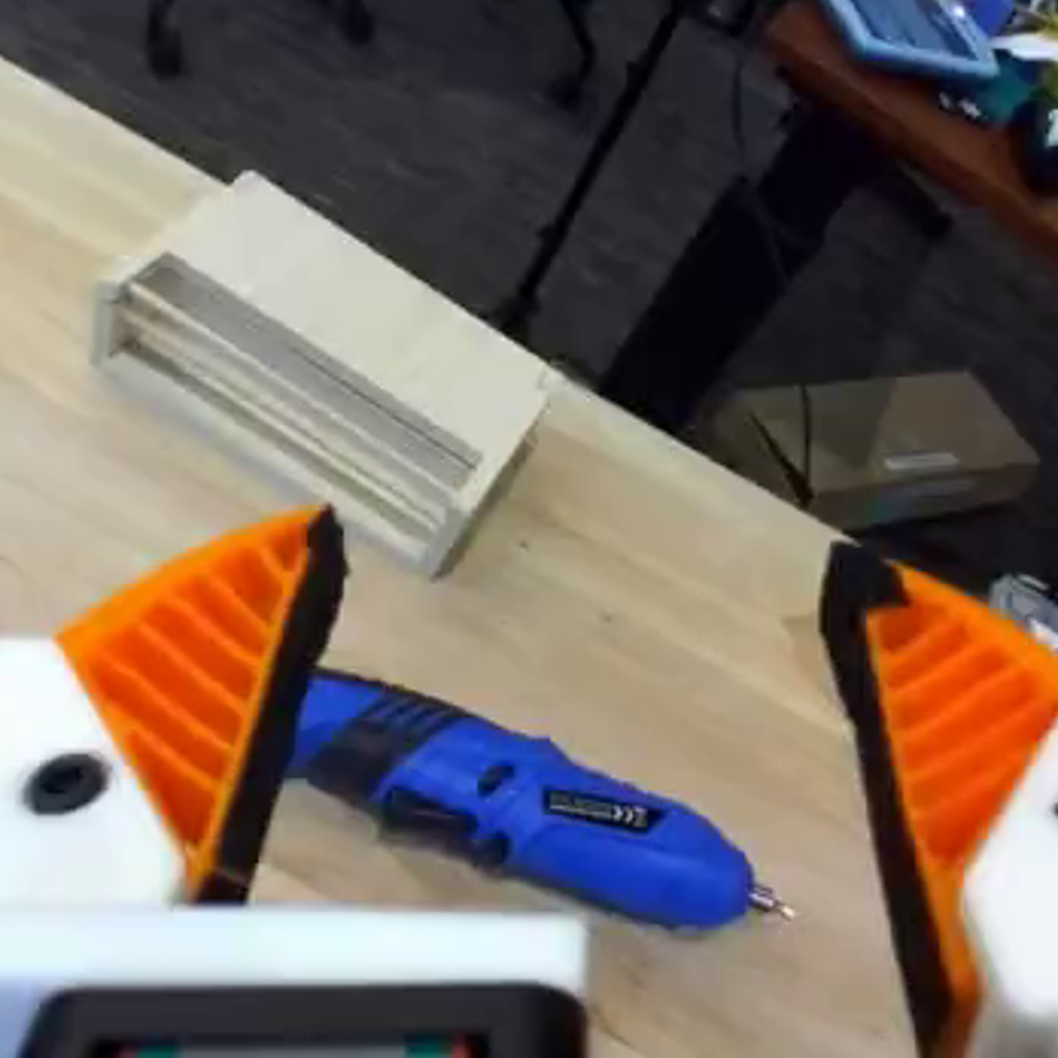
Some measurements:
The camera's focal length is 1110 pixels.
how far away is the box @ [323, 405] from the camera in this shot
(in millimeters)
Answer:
About 495 mm
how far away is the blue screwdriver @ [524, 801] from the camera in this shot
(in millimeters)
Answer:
About 413 mm
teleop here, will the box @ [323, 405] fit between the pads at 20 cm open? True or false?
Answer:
True
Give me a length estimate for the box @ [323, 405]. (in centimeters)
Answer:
About 18.7 cm
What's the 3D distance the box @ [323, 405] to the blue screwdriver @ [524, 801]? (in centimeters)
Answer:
About 19.7 cm
